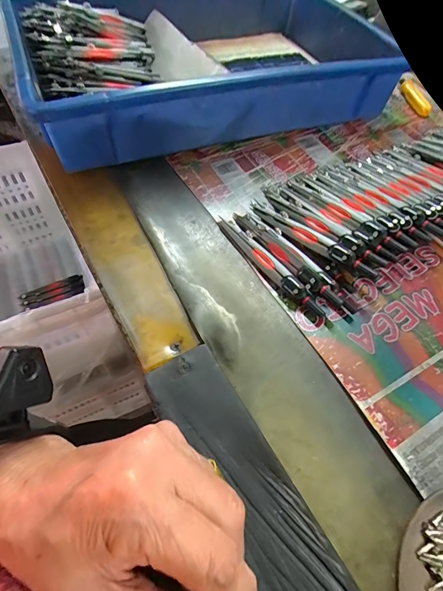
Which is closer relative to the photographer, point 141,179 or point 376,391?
point 376,391

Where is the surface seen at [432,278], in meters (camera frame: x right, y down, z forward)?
(0.185, -0.015, 0.297)

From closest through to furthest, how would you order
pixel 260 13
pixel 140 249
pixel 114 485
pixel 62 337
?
pixel 114 485
pixel 140 249
pixel 62 337
pixel 260 13

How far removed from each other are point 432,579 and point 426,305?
183 mm

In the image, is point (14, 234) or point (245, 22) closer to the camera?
point (245, 22)

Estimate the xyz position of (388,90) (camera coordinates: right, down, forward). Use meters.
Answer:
(0.201, -0.248, 0.402)

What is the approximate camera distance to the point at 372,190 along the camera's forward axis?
0.329m

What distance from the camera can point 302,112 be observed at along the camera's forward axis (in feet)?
1.280

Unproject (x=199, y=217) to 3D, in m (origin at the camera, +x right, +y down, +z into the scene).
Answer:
(-0.021, -0.074, 0.323)

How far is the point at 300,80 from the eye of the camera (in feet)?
1.138

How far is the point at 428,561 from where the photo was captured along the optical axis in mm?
181

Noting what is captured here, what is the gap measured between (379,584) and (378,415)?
0.288 ft

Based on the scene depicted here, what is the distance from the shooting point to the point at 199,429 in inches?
8.37

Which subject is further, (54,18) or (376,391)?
(54,18)

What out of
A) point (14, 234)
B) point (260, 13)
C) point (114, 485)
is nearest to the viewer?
point (114, 485)

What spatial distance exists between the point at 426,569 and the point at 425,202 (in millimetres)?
281

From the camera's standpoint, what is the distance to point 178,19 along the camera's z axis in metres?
0.482

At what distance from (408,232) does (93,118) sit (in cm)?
28.9

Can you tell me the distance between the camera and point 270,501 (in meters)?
0.195

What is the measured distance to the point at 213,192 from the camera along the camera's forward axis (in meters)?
0.341

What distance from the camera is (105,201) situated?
317 mm

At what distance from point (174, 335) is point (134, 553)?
0.145 meters
